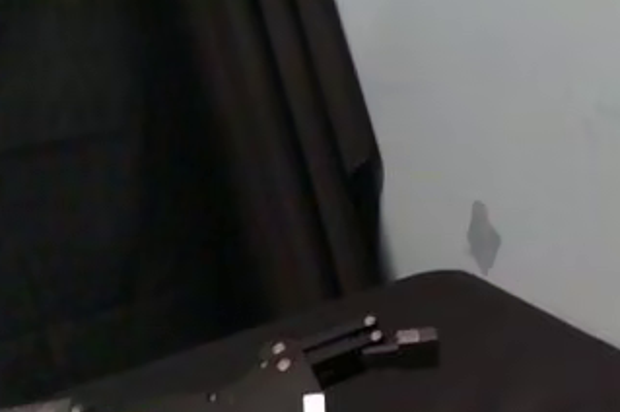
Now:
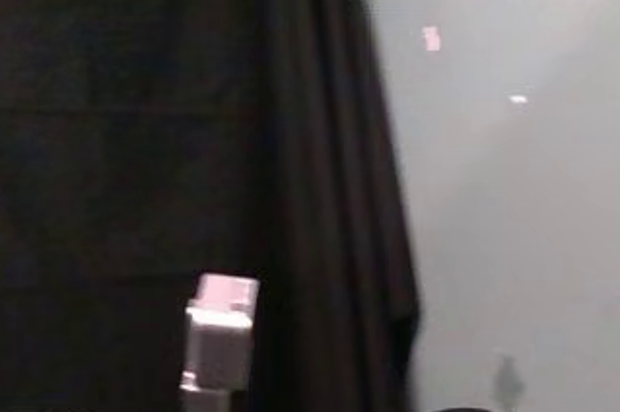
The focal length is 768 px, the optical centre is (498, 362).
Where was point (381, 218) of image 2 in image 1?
[314, 44]
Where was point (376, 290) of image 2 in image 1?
[319, 137]
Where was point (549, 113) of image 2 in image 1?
out of view
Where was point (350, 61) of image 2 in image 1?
out of view
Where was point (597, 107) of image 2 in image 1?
out of view
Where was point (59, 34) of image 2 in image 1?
out of view
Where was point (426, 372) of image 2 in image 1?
[395, 230]
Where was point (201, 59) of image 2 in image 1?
out of view
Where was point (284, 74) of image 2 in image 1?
out of view
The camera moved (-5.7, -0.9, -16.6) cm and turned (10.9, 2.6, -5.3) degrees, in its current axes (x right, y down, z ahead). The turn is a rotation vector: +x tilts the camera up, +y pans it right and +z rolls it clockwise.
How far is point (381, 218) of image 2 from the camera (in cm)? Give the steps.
In image 1: (314, 44)
Lens distortion: small
With the camera's turn undone = (314, 44) rotated by (-10.9, -2.6, 5.3) degrees = (311, 186)
Parallax in x = 311 − 381 = -70 px
Pixels from centre = 311 − 498 = -187 px
Depth = (focal length × move right − pixels from centre × move ahead) ÷ parallax = (768 × (-5.7) − (-187) × (-16.6)) ÷ (-70) = (-4377.6 − 3104.2) ÷ (-70) = -7481.8 ÷ (-70) = 106.9 cm
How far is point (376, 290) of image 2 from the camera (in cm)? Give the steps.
In image 1: (319, 137)
Lens distortion: small
With the camera's turn undone = (319, 137) rotated by (-10.9, -2.6, 5.3) degrees = (304, 271)
Parallax in x = 304 − 376 = -72 px
Pixels from centre = 304 − 498 = -194 px
Depth = (focal length × move right − pixels from centre × move ahead) ÷ parallax = (768 × (-5.7) − (-194) × (-16.6)) ÷ (-72) = (-4377.6 − 3220.4) ÷ (-72) = -7598 ÷ (-72) = 105.5 cm
